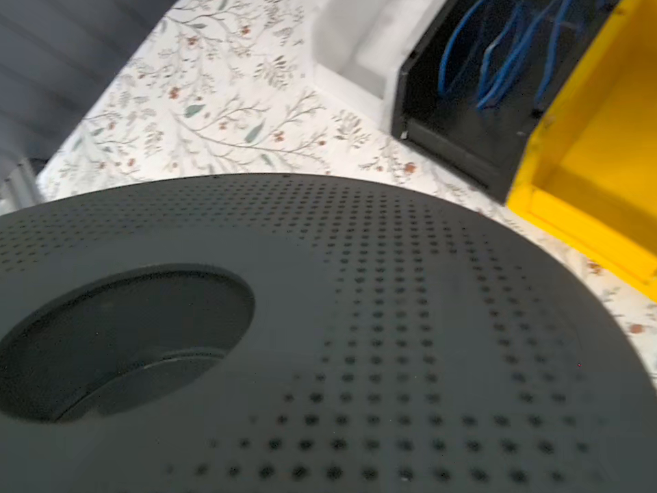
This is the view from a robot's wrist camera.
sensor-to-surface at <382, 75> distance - 46.7 centimeters
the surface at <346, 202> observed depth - 14.5 centimeters
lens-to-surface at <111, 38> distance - 67.9 centimeters
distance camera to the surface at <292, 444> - 8.2 centimeters
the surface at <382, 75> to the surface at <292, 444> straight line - 43.8 centimeters
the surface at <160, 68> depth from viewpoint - 63.0 centimeters
